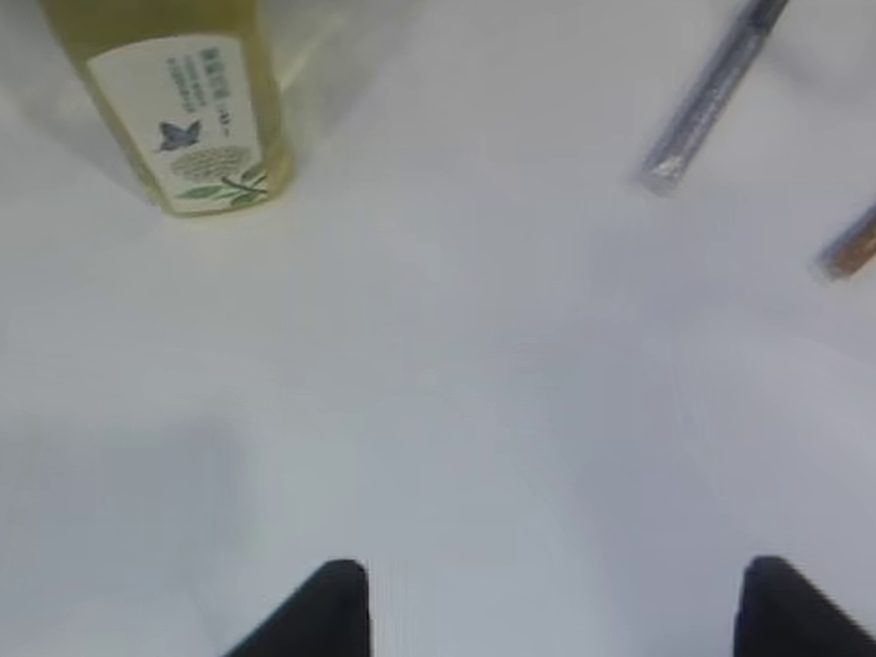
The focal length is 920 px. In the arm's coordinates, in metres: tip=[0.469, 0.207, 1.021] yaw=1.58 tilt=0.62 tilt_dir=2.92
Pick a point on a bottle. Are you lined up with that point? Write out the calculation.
Bottle: at (182, 94)
Going straight down, the gripper lands at: (440, 602)
Gap right in the picture ~ -0.094 m
Gap up in the picture ~ 0.158 m
Picture right, in the arm's axes = (cos(yaw), sin(yaw)) = (cos(1.58), sin(1.58)) = (-0.009, 1.000)
Picture up, in the arm's axes = (-sin(yaw), cos(yaw)) = (-1.000, -0.009)
Move = gap right * picture right + gap up * picture up = -0.094 * (-0.009, 1.000) + 0.158 * (-1.000, -0.009) = (-0.157, -0.095) m
Target = tip + move = (0.469, 0.207) + (-0.157, -0.095) = (0.312, 0.112) m
Length of the move = sqrt((-0.157)**2 + (-0.095)**2) = 0.184 m
Lined up (within 0.02 m)? 0.184 >= 0.02, so no
